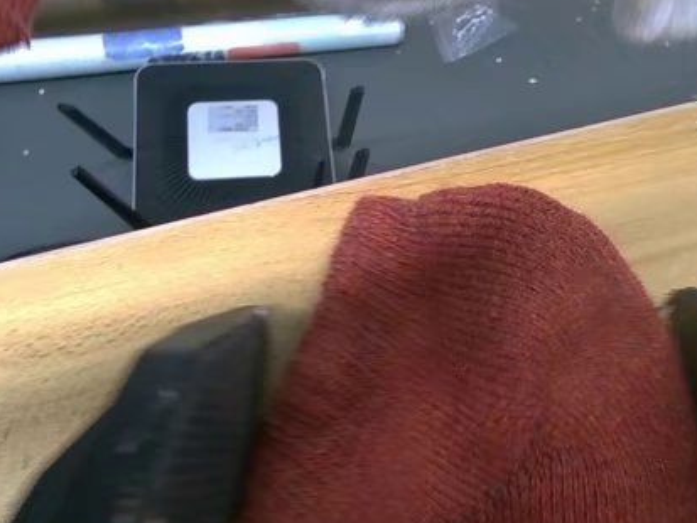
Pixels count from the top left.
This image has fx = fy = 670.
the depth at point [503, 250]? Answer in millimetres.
97 mm.
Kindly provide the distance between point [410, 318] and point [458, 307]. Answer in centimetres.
0.7 cm.
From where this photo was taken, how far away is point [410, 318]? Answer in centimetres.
9.9 cm.
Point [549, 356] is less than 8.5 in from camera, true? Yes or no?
Yes.
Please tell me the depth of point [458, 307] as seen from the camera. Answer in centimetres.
9.7 cm.
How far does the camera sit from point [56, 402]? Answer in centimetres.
10.4 cm.
